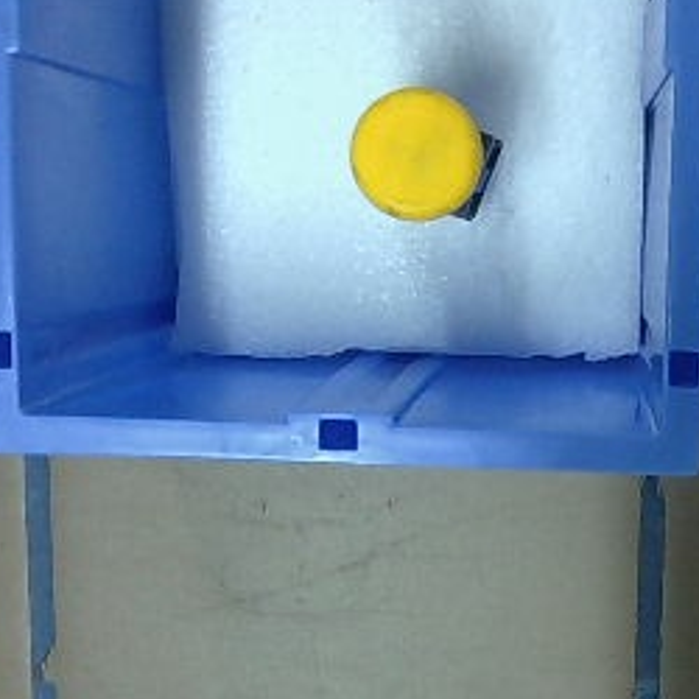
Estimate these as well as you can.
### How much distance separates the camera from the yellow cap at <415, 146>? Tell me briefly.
The depth of the yellow cap at <415, 146> is 37.6 centimetres.

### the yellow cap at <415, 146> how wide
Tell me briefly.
The real width of the yellow cap at <415, 146> is roughly 3.7 centimetres.

